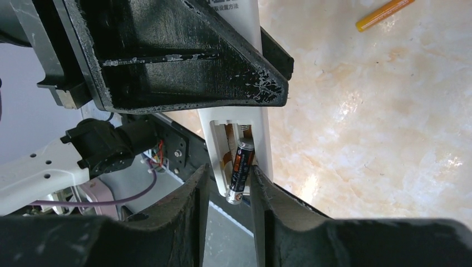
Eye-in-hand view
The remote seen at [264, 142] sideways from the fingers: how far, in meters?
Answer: Right 0.019 meters.
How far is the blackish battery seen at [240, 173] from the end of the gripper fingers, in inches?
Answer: 0.3 inches.
